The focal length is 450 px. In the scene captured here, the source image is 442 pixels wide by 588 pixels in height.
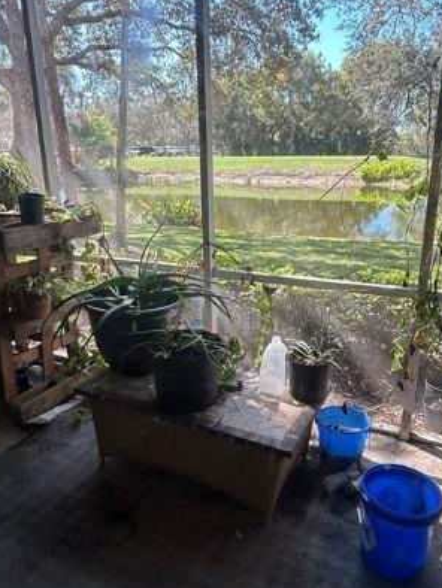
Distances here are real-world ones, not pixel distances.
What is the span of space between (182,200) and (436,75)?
4.05 ft

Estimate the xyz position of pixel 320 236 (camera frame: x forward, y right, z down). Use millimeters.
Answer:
(2096, 464, -269)

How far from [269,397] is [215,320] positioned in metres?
0.70

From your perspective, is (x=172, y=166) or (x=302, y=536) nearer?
(x=302, y=536)

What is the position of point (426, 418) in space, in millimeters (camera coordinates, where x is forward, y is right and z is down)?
(2045, 940, 571)

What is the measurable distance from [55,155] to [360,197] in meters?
1.72

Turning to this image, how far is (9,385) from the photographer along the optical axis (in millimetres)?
2198

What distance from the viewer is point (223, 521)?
1622 mm

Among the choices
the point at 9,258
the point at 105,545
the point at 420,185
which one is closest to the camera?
the point at 105,545

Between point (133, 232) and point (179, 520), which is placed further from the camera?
point (133, 232)

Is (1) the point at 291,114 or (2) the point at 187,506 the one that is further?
(1) the point at 291,114

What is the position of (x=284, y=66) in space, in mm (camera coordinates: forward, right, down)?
(1974, 279, -1003)

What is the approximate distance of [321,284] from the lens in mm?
2126

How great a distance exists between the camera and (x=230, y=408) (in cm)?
166

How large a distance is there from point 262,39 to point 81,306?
1.42m

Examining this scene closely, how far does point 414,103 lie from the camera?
69.9 inches

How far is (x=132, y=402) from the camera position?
166 centimetres

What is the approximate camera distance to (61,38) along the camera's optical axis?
7.73 ft

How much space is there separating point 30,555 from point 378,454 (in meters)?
1.43

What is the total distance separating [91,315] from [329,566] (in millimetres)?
1231

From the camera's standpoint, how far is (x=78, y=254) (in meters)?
2.54

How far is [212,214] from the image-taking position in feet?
7.57

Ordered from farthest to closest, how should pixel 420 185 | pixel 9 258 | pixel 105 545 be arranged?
pixel 9 258 → pixel 420 185 → pixel 105 545
